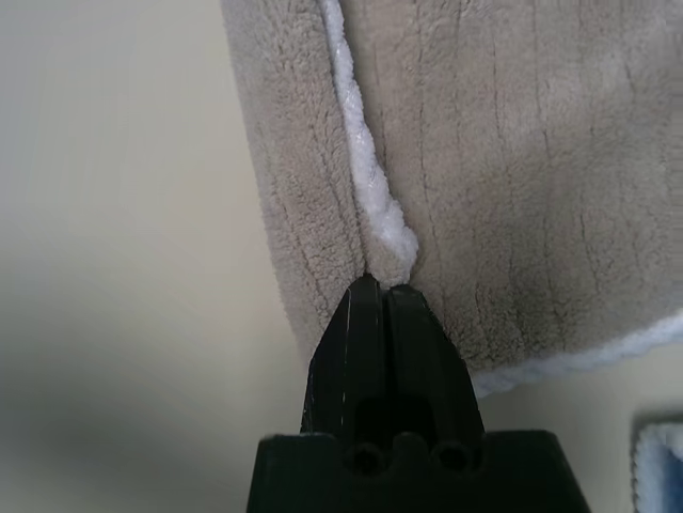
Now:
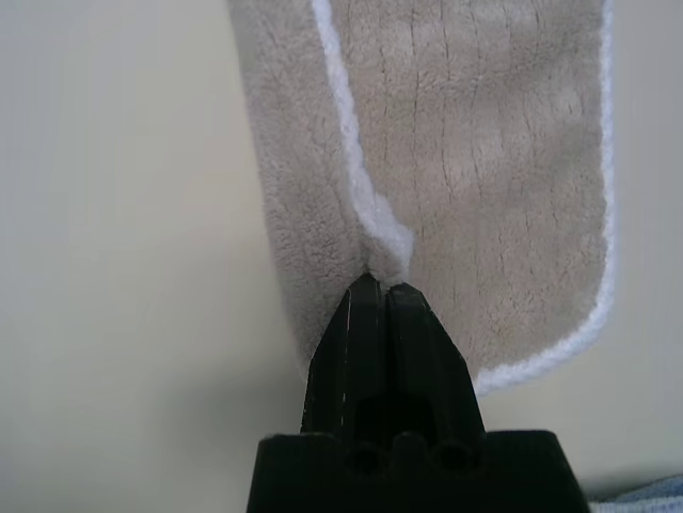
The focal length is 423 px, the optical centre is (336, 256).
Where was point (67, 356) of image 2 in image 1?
[233, 237]
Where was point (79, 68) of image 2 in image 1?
out of view
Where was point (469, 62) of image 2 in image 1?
out of view
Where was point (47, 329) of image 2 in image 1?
[214, 213]
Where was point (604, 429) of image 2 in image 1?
out of view
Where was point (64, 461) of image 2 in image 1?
[240, 329]
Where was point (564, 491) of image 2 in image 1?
on the gripper
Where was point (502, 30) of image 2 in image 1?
out of view
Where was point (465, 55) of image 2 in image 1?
out of view
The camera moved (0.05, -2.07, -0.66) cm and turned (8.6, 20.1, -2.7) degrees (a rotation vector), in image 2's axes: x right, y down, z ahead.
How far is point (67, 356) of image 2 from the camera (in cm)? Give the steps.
Match in image 1: (233, 237)
Lens distortion: small
Without the rotation = (233, 237) rotated by (-8.6, -20.1, 2.7) degrees = (52, 294)
Shift in y = 294 - 356 = -62 px
Pixels from centre = 294 - 256 = 38 px
Depth = (focal length · move down - pixels from centre · move ahead) / shift = (423 · (-2.07) - 38 · (-0.66)) / (-62) = (-875.61 - (-25.08)) / (-62) = -850.53 / (-62) = 13.7 cm
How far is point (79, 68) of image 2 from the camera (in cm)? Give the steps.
Match in image 1: out of view, so can't triangulate
Depth ≈ 13.0 cm
